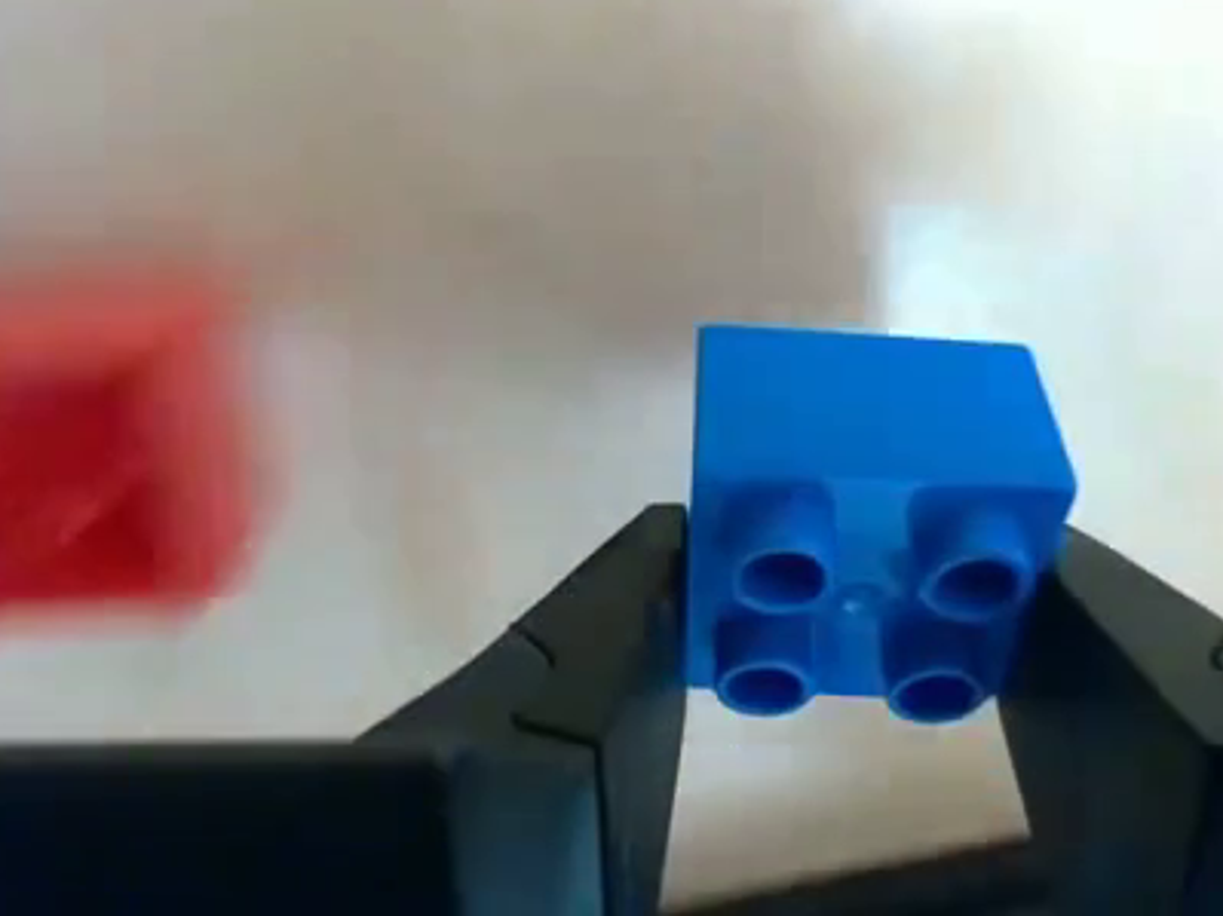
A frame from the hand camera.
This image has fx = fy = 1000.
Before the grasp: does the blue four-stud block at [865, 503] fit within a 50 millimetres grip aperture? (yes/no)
Yes.

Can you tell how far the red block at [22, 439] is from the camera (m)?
0.093 metres.

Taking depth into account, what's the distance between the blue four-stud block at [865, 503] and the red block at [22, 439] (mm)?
79 millimetres.

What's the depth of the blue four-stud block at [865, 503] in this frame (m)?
0.082 metres.

